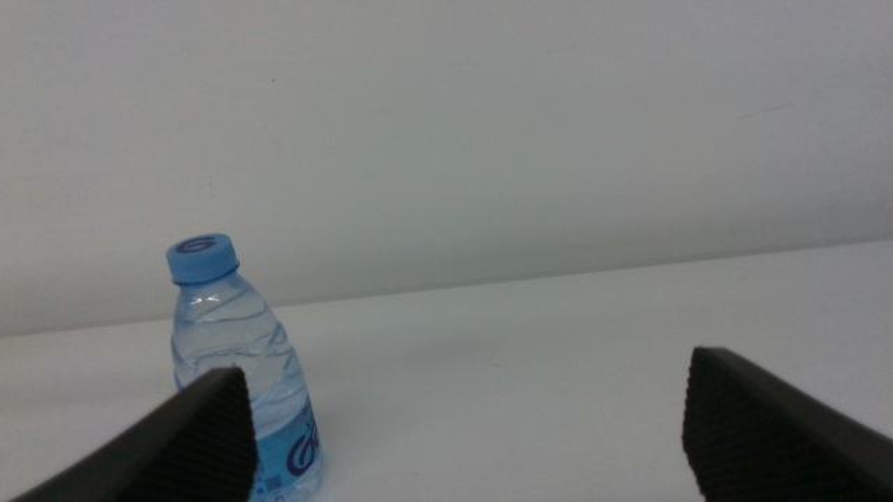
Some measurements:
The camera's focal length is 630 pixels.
### which way to nudge the arm for the bottle, left or right
left

### Is it a move to the right to line the TCP up with the blue cap? (yes/no)
no

### Estimate how far from the lens the blue cap is.
around 32.5 cm

### tcp to the bottle along the approach axis, how far
around 18.8 cm

